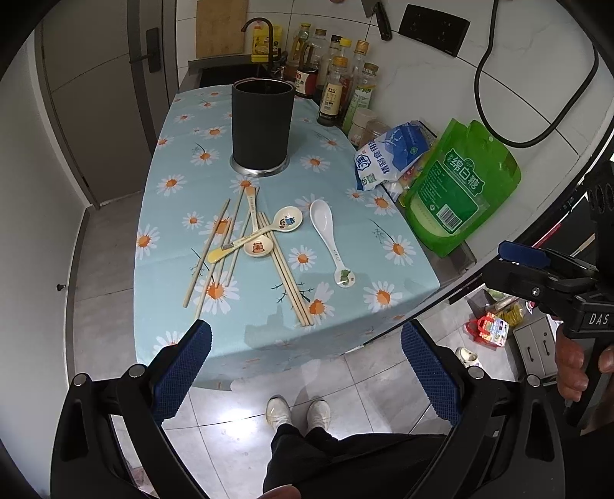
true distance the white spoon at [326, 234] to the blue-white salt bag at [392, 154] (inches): 9
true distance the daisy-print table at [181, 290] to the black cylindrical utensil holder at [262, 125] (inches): 11
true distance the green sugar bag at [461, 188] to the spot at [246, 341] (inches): 15
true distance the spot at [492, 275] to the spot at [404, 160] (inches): 13
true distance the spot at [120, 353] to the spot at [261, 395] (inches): 32
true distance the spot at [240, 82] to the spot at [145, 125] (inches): 49
